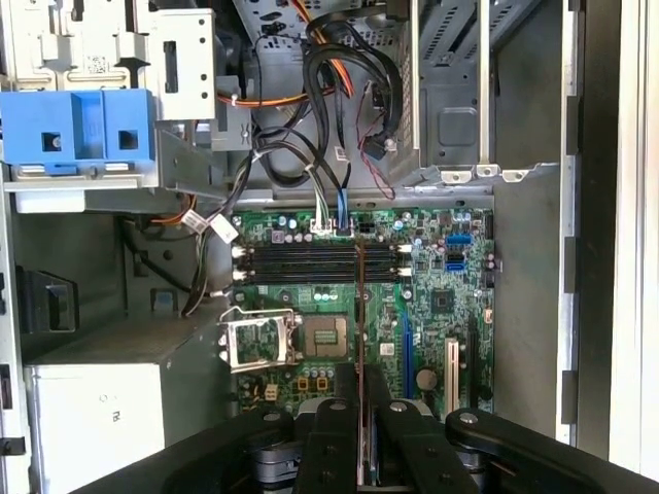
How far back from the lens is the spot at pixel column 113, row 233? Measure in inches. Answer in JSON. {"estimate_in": 14.8}
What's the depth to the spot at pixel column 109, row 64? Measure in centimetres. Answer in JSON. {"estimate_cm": 22.6}
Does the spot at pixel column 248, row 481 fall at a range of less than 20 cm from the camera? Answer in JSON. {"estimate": true}
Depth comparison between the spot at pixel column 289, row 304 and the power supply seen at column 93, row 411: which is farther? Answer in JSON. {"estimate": "spot at pixel column 289, row 304"}
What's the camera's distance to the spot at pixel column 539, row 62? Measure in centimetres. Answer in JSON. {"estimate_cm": 27.4}
